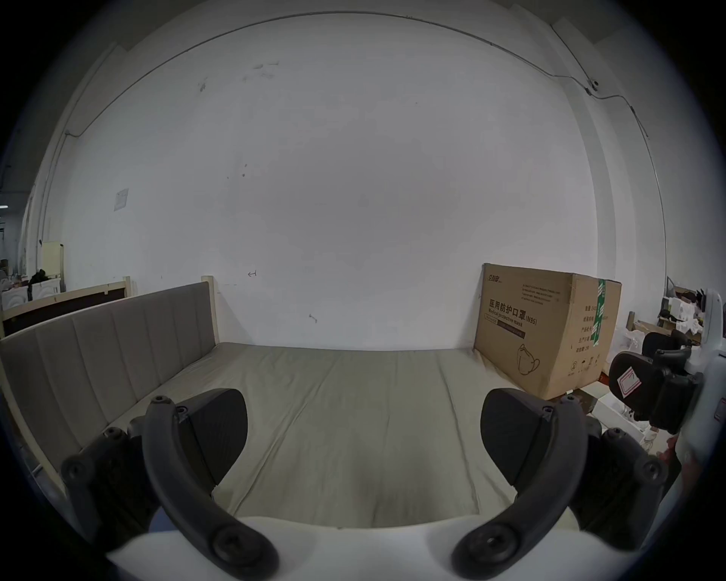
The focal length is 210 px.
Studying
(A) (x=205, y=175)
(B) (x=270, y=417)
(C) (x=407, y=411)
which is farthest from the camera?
(A) (x=205, y=175)

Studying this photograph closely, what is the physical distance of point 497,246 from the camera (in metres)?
1.074

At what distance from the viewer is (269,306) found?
41.85 inches

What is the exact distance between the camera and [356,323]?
1.099 metres

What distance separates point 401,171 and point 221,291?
1.164m

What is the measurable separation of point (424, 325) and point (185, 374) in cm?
118.1

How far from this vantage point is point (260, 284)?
41.04 inches

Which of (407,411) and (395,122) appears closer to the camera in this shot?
(407,411)

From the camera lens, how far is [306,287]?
3.471 ft

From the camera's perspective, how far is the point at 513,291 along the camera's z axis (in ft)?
2.737

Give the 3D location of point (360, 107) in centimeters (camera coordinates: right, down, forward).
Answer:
(-1.4, -102.8, 91.5)

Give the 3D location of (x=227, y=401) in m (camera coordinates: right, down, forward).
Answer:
(-0.054, 0.044, 0.068)

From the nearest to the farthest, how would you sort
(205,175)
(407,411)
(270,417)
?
(270,417) < (407,411) < (205,175)

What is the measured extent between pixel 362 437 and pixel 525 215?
145.1 cm

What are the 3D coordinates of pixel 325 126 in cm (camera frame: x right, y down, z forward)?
(-20.5, -88.8, 92.8)

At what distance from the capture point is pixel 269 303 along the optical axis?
1061 millimetres

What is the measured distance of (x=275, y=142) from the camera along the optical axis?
92.7 cm

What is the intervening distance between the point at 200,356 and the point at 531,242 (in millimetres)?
1996

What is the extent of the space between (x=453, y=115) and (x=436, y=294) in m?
1.098

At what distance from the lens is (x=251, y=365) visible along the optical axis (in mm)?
848

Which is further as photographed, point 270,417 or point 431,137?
point 431,137

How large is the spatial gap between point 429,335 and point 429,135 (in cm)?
112.1

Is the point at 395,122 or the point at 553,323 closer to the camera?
the point at 553,323
